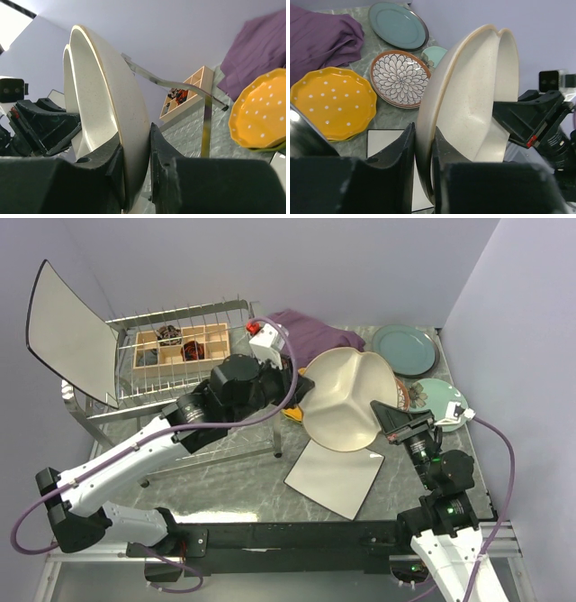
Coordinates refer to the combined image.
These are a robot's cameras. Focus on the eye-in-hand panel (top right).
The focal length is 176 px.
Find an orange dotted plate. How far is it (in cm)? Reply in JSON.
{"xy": [333, 100], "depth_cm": 44.5}
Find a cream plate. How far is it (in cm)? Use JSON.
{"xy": [468, 102], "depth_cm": 19.2}
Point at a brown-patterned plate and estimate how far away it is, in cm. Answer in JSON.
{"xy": [399, 78], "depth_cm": 57.3}
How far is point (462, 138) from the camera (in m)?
0.191
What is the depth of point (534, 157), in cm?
71.6
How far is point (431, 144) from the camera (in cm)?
11.1
